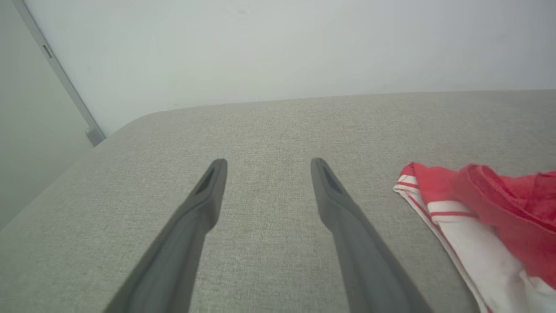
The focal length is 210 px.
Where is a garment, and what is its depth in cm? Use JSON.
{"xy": [452, 197], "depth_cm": 17.8}
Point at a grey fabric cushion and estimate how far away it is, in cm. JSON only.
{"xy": [76, 239], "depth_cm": 21.3}
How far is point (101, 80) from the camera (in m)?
0.668
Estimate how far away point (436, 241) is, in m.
0.173
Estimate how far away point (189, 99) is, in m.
0.685
